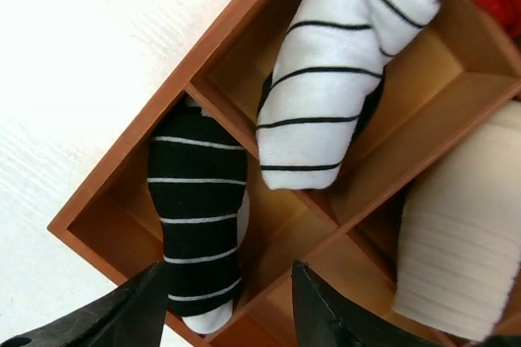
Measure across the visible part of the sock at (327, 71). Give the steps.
Actual size ≈ 3.7 cm
Edges: (282, 44), (367, 95)
Apparent size = √((367 - 282)² + (95 - 44)²) = 99 px
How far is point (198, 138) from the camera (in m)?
0.155
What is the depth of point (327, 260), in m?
0.215
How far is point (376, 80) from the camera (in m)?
0.140
